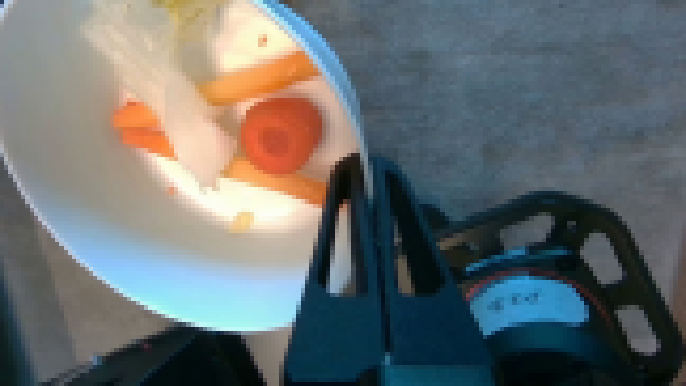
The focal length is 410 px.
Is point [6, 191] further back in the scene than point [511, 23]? yes
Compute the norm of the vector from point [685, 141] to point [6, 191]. about 60.9 inches
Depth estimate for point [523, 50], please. about 27.5 inches
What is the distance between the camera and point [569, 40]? about 26.6 inches
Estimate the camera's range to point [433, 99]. about 29.9 inches
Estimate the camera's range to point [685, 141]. about 27.3 inches
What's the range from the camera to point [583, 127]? about 28.4 inches
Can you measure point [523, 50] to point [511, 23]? about 2.0 inches
